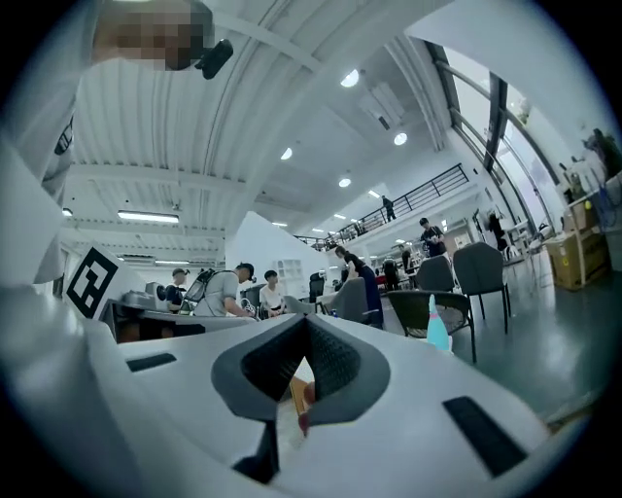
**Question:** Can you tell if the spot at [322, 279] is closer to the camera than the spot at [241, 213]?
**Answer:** no

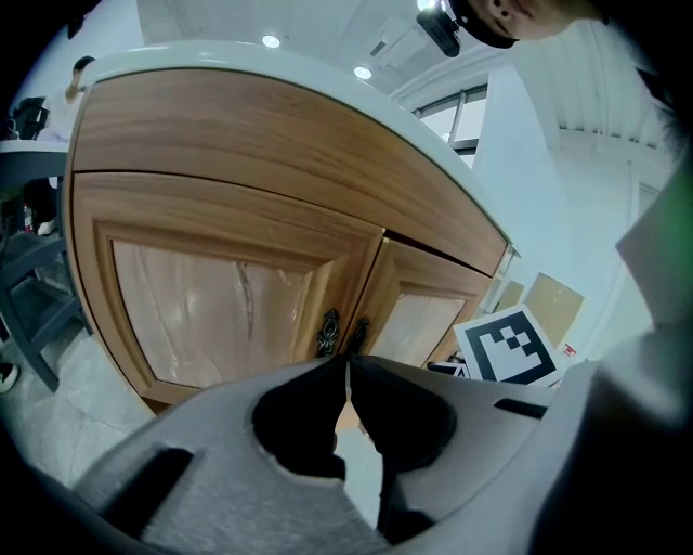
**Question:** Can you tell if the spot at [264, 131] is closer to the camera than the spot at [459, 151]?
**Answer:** yes

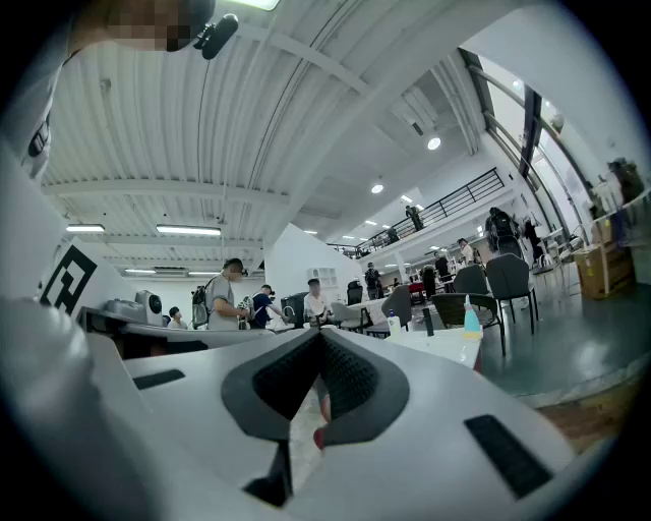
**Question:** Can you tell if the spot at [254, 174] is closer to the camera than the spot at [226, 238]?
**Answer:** yes

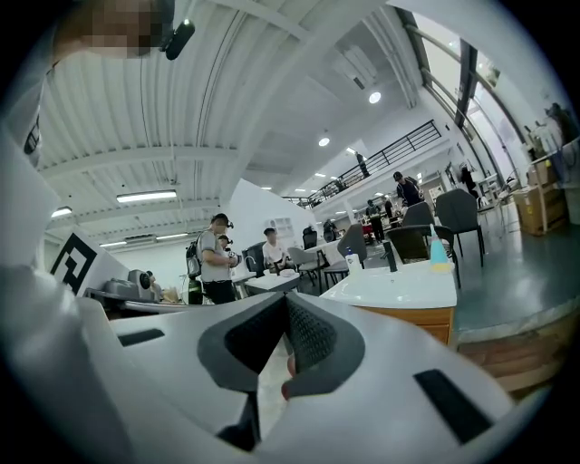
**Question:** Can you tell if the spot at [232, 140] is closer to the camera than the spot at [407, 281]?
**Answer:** no

